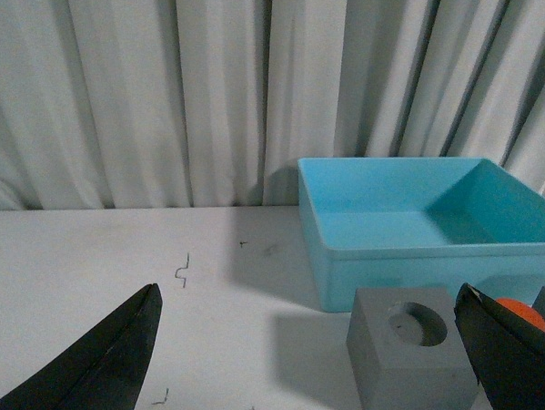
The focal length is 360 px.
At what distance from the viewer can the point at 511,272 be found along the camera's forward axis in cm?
40.5

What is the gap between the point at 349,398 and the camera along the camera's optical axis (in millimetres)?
338

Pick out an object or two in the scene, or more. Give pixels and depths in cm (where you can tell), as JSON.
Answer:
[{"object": "round-recess cube", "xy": [412, 353], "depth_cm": 28.5}, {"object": "box", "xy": [423, 226], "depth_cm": 59.6}, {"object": "orange cylinder", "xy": [521, 312]}]

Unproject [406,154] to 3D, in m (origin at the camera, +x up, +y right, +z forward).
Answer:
(0.083, 0.220, 0.601)

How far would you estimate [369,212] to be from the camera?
0.626 m

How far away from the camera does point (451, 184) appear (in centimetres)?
60.9

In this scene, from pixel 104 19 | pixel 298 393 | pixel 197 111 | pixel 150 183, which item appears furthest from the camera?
pixel 150 183

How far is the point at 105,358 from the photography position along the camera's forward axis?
7.1cm

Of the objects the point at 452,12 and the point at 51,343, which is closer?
the point at 51,343

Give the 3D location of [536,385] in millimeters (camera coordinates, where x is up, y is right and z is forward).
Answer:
(-37, 54, 74)

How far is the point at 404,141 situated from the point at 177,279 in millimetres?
412

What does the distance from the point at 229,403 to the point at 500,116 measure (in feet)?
1.887

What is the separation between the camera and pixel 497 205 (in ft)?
1.826

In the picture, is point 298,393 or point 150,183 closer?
point 298,393

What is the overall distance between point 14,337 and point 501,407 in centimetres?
47.1

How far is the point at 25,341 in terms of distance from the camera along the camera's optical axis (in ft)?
1.280

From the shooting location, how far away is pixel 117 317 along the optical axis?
8.2 cm

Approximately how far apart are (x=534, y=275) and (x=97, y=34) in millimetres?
599
